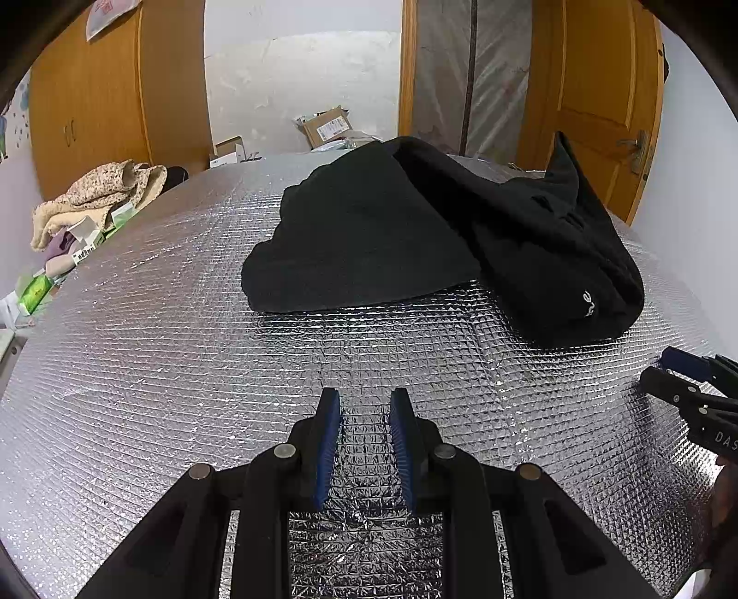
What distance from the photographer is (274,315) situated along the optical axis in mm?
168

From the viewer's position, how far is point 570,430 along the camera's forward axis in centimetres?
11.2

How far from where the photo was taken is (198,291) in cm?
18.3

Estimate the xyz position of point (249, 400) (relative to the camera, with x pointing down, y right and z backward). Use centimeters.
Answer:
(3.9, -5.7, -12.6)

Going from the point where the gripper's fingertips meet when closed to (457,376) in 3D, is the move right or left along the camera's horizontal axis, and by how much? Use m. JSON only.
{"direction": "right", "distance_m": 0.048}

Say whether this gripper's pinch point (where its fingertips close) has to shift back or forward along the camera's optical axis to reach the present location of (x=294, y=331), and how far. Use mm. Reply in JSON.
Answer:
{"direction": "forward", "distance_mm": 29}

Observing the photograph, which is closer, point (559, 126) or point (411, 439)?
point (411, 439)

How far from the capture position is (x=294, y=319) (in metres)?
0.167

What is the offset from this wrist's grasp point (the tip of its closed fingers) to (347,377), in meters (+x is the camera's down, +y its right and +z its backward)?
(-0.007, -0.009, -0.009)

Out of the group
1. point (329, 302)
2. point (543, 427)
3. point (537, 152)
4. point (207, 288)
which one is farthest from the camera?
point (537, 152)

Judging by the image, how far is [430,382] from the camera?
0.138m

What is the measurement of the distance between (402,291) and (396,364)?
0.160ft

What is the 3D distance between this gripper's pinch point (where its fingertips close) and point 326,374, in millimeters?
23

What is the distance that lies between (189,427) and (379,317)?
0.403 ft

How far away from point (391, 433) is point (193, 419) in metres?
0.096

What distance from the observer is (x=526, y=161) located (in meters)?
1.228

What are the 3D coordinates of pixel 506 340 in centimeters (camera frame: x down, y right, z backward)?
(1.2, 8.5, -15.7)

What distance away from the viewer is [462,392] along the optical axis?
0.133 metres

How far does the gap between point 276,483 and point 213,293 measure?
15.7cm

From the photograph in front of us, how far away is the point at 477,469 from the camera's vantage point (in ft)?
0.229

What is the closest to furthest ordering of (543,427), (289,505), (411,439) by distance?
(289,505) → (411,439) → (543,427)

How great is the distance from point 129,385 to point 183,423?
5.4cm

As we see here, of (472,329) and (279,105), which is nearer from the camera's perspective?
(472,329)

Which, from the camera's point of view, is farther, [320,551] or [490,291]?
[490,291]

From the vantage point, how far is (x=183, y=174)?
2.087 feet

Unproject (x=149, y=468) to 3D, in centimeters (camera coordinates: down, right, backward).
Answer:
(7.1, -10.5, -9.3)

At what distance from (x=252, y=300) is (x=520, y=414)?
16.1cm
